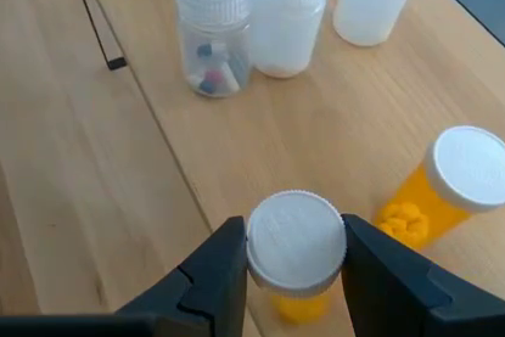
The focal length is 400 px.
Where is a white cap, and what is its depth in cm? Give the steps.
Pixel: (295, 239)
Edges: (296, 190), (296, 297)
Size in the image = 297 - 190 = 107 px
Physical size ≈ 2.7 cm
Distance = focal length · physical size / size in the image = 400 · 2.7 / 107 = 10.1 cm
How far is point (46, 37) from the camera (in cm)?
39.4
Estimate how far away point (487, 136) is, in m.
0.12
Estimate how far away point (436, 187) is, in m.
0.12
